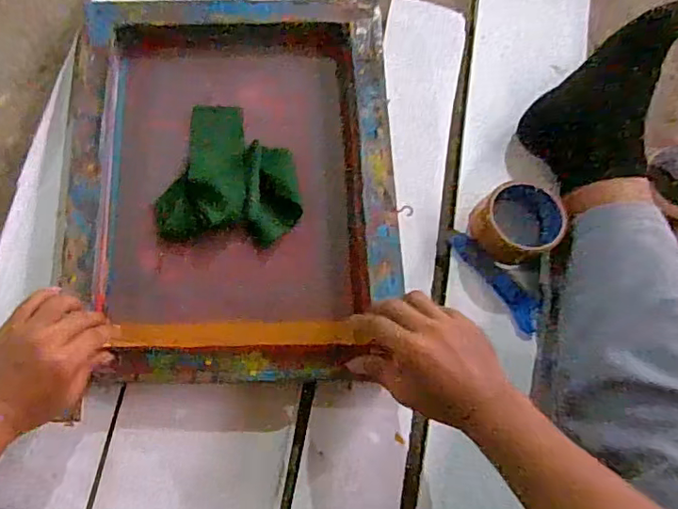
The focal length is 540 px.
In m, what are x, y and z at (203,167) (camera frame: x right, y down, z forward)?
(-0.160, -0.101, 0.610)

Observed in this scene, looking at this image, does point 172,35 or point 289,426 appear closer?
point 289,426

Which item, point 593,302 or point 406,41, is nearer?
point 593,302

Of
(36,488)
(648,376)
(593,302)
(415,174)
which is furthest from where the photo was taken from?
(415,174)

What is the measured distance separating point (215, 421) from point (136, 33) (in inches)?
18.29

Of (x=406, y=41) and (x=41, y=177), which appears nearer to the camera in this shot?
(x=41, y=177)

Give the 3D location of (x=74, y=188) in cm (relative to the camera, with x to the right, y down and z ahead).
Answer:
(-29.7, -7.4, 55.9)

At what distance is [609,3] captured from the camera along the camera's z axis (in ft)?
2.593

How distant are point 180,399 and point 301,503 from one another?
0.166 m

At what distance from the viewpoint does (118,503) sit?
524 millimetres

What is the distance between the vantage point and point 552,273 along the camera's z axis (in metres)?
0.659

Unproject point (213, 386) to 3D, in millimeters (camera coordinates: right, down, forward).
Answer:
(-138, 143, 568)

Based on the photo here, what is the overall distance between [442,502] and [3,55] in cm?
74.4

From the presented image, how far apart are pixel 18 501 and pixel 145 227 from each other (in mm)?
313

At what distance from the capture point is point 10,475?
48.8 cm

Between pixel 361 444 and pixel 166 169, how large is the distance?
14.85 inches

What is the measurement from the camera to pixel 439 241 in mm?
662

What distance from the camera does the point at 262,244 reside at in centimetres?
61.0

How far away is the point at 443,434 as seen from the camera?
0.595 metres

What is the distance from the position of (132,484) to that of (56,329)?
0.197 m

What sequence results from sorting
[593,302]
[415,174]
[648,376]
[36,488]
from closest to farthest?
[36,488]
[648,376]
[593,302]
[415,174]

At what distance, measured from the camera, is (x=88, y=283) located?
0.542 meters

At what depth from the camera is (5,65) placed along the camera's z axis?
0.629 metres
